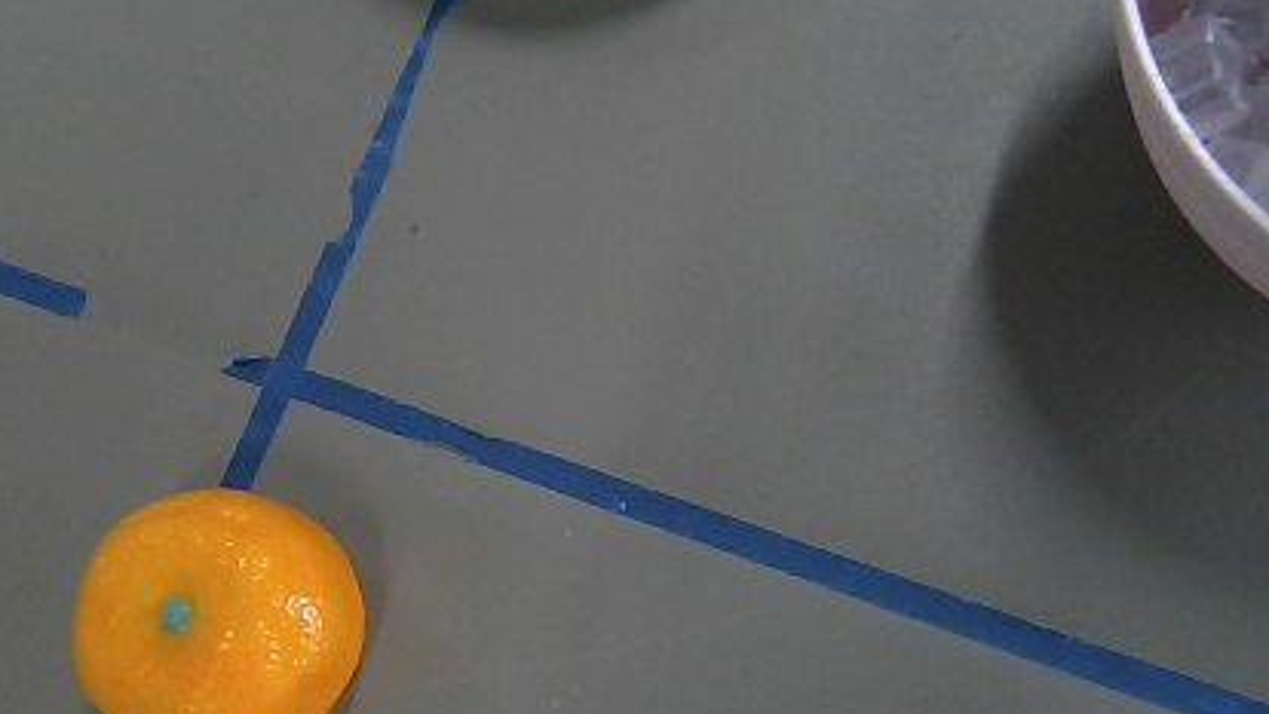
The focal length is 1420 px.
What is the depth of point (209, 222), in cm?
44.5
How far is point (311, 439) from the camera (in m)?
0.42
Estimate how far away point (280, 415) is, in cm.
42.8
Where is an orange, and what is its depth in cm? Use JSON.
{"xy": [216, 645], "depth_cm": 35.8}
